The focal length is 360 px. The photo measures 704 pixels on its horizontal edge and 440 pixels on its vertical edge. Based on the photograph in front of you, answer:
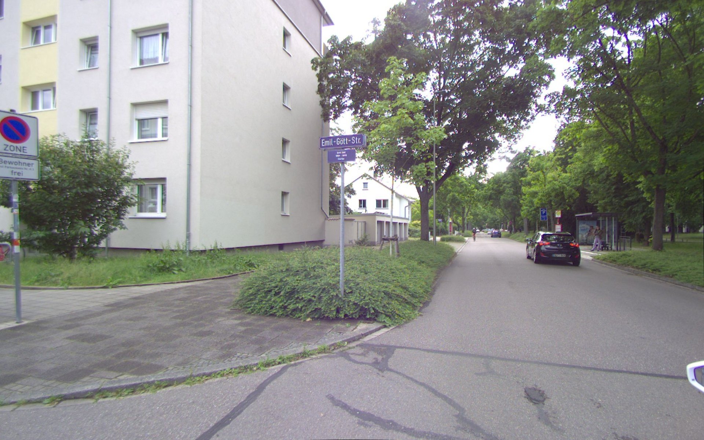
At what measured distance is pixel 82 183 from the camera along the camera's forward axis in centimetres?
1024

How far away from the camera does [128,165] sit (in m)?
13.7

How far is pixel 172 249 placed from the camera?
10.7 meters

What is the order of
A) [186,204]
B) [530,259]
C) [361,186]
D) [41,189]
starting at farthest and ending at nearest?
[361,186] → [530,259] → [186,204] → [41,189]

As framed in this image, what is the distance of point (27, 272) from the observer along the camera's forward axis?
28.7 ft

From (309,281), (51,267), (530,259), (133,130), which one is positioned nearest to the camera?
(309,281)

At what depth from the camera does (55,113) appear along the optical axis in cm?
1476

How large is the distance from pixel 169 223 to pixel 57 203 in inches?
143

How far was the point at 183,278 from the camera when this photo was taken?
9.22 metres

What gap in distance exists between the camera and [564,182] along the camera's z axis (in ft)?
107

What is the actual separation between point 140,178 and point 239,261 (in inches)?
229

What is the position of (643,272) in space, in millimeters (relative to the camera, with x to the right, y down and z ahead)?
(10326, 1720, 12914)

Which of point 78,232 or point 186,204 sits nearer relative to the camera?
point 78,232

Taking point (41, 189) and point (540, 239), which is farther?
point (540, 239)

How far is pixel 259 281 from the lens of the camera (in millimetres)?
6562

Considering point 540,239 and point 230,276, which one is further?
point 540,239

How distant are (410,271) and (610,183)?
29894mm

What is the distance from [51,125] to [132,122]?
13.4 feet

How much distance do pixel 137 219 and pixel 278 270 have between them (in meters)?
9.45

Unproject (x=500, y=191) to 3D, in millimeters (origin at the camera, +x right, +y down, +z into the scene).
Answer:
(23556, -4832, 58454)

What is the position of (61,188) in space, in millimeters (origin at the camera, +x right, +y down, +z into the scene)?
(-8535, -949, 10487)

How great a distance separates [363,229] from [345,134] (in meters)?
23.6

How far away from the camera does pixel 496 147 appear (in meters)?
21.2
